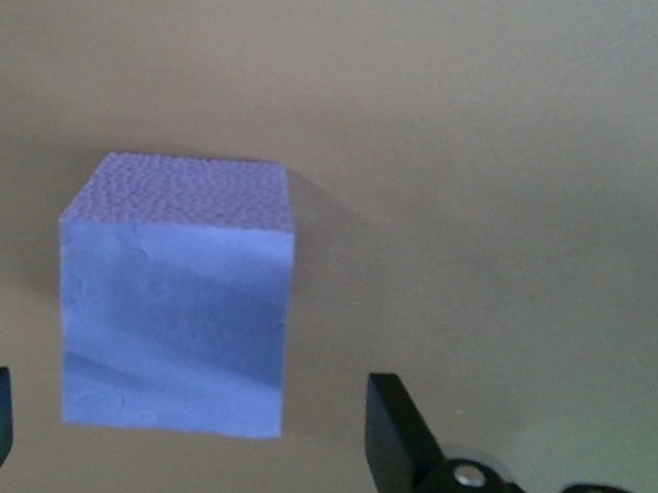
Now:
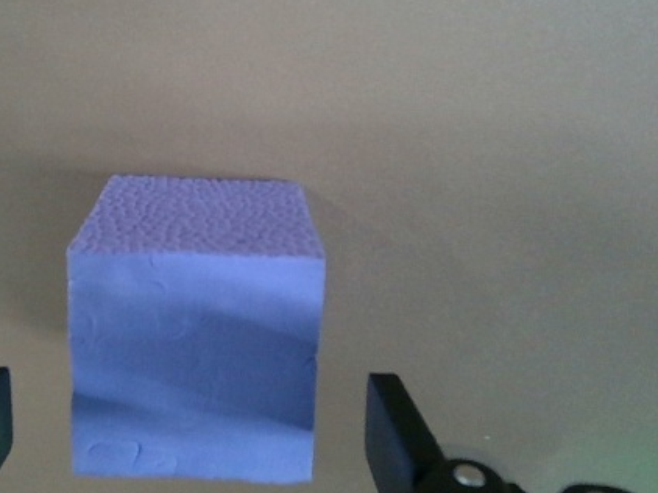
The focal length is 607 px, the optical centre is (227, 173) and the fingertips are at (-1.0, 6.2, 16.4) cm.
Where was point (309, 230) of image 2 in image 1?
[284, 207]
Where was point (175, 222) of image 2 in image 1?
[161, 196]
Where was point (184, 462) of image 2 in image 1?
[164, 415]
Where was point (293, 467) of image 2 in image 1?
[263, 423]
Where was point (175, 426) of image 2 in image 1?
[155, 381]
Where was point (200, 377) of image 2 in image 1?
[179, 337]
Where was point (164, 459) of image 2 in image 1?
[146, 411]
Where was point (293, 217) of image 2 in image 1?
[272, 195]
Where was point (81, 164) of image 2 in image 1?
[82, 141]
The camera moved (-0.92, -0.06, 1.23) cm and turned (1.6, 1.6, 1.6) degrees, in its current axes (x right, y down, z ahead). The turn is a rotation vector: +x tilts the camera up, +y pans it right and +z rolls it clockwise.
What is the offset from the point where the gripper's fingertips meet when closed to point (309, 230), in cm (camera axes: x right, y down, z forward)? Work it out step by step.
Same point in image 1: (284, 207)
Lens distortion: small
Without the rotation = (284, 207) rotated by (-1.6, -1.6, -1.6) degrees = (268, 223)
Parallax in x = 268 - 309 = -41 px
Pixels from centre = 268 - 227 = 41 px
Depth = (focal length * move right - pixels from centre * move ahead) / parallax = (607 * (-0.92) - 41 * 1.23) / (-41) = (-558.44 - 50.43) / (-41) = -608.87 / (-41) = 14.9 cm
Right of the camera = (x - centre x) * depth / focal length = (309 - 227) * 14.9 / 607 = 2.0 cm
Down from the camera = (y - centre y) * depth / focal length = (230 - 173) * 14.9 / 607 = 1.4 cm
From the fingertips = (right, down, depth) - fingertips = (2.0, 1.4, 14.9) - (-1.0, 6.2, 16.4) = (3.0, -4.8, -1.5) cm
If I closed now, would that point be between the fingertips? no
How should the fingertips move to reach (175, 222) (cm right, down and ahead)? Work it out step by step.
Same point in image 1: (161, 196)
Lens distortion: small
Without the rotation = (161, 196) rotated by (-1.6, -1.6, -1.6) degrees = (145, 215)
Parallax in x = 145 - 175 = -30 px
Pixels from centre = 145 - 227 = -82 px
Depth = (focal length * move right - pixels from centre * move ahead) / parallax = (607 * (-0.92) - (-82) * 1.23) / (-30) = (-558.44 - (-100.86)) / (-30) = -457.58 / (-30) = 15.3 cm
Right of the camera = (x - centre x) * depth / focal length = (175 - 227) * 15.3 / 607 = -1.3 cm
Down from the camera = (y - centre y) * depth / focal length = (222 - 173) * 15.3 / 607 = 1.2 cm
From the fingertips = (right, down, depth) - fingertips = (-1.3, 1.2, 15.3) - (-1.0, 6.2, 16.4) = (-0.3, -5.0, -1.1) cm
If I closed now, would that point be between the fingertips? no
